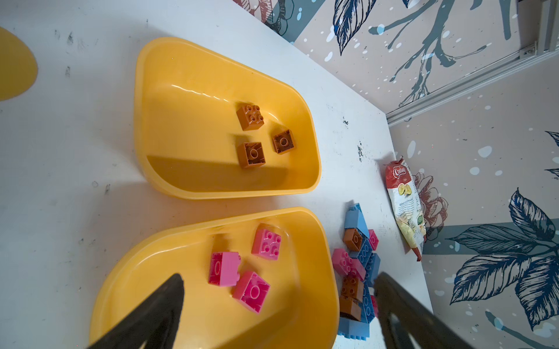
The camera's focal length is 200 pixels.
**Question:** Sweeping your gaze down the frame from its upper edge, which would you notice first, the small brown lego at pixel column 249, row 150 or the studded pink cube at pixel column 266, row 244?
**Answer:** the small brown lego

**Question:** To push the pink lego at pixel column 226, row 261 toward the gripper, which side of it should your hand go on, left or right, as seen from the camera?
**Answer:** left

